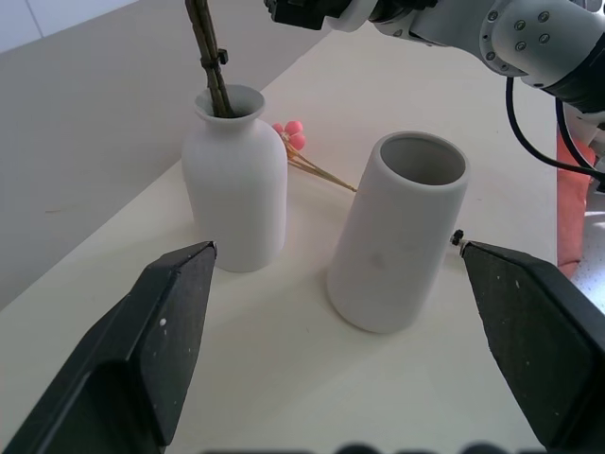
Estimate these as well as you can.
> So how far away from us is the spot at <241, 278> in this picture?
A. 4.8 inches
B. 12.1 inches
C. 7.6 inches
B.
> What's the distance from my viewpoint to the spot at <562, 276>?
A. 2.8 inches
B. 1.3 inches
A.
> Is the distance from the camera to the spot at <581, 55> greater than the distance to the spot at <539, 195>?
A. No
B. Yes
A.
